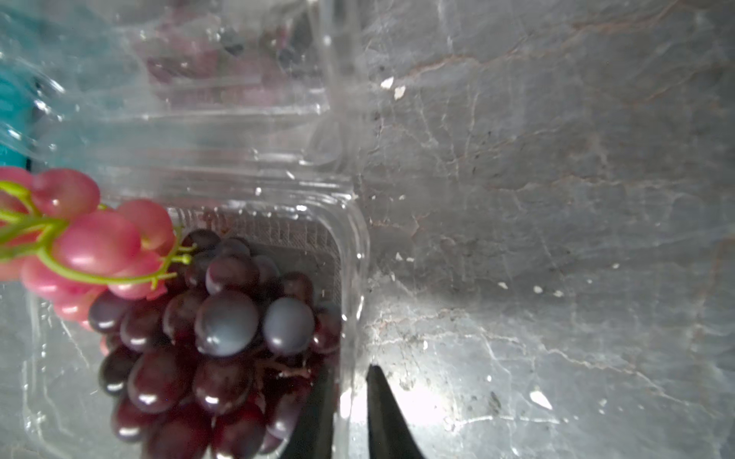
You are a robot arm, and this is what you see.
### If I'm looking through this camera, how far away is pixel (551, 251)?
110mm.

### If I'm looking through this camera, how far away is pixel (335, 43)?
130mm.

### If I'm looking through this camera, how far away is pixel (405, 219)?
127mm.

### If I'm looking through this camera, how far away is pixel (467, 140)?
116mm.

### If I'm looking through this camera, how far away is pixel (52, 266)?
87mm.

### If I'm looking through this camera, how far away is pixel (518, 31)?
108mm.

